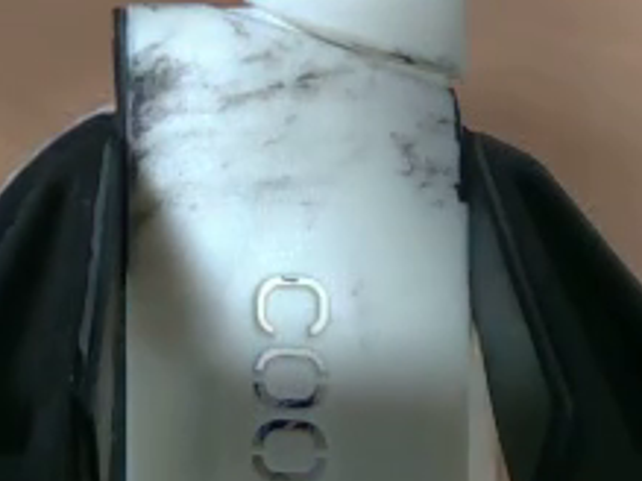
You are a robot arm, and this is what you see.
the surface at <373, 271> range from camera ... 0.117 m
the surface at <107, 277>–the surface at <303, 192> distance ... 0.028 m
estimated depth of the surface at <218, 321> ... 0.115 m
